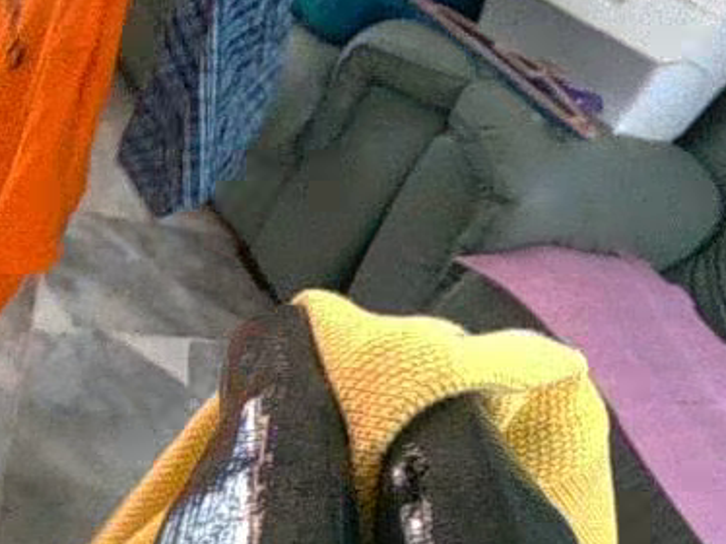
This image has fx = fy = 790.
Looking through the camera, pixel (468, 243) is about 44 inches away.
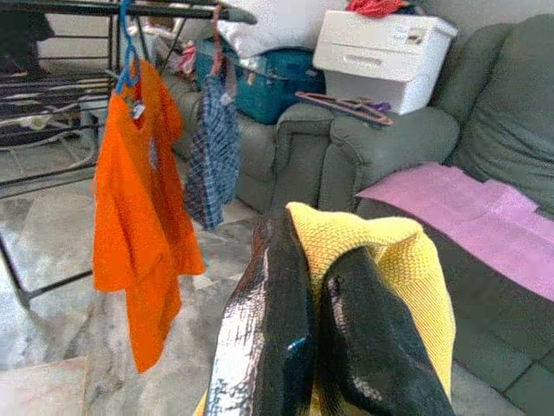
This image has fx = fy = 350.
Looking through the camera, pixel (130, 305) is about 28 inches away.
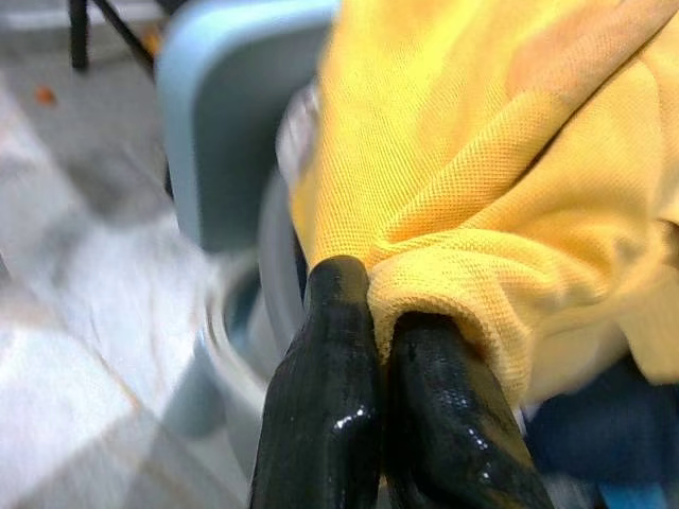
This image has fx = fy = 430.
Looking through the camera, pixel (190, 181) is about 10 inches away.
